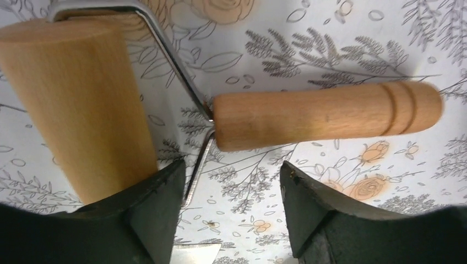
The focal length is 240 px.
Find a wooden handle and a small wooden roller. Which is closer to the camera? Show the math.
Wooden handle: at (261, 119), depth ≈ 11.5 cm
Small wooden roller: at (65, 66), depth ≈ 7.7 cm
Compare the depths: 7.7 < 11.5
Answer: small wooden roller
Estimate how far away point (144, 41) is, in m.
0.10
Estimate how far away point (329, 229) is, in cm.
7.1
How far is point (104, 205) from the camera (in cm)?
7.5
